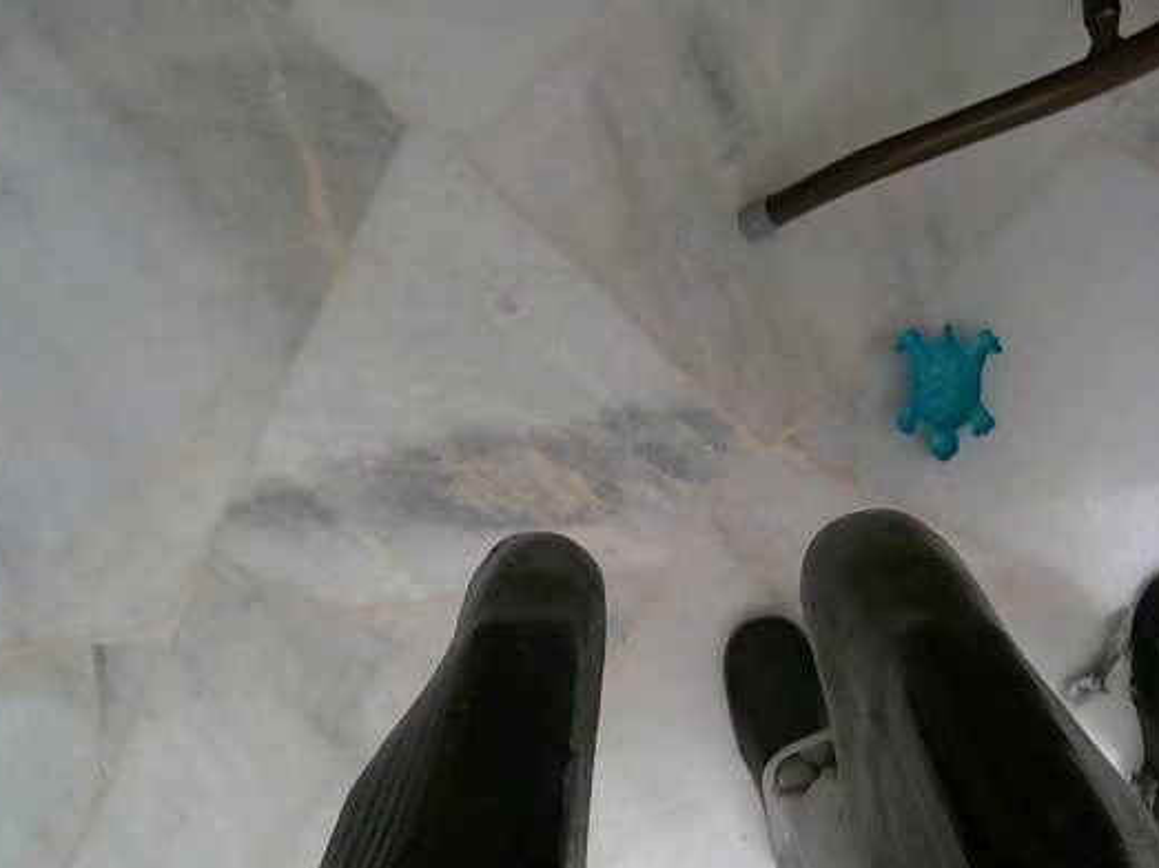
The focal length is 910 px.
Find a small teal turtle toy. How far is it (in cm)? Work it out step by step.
Position in the image: (947, 366)
Edges: (948, 326), (948, 459)
Size in the image = 459 - 326 = 133 px
Actual size ≈ 8.9 cm
Depth = focal length · actual size / size in the image = 910 · 8.9 / 133 = 60.9 cm
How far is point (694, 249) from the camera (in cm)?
62.2
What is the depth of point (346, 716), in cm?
64.6
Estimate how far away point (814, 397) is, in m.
0.61
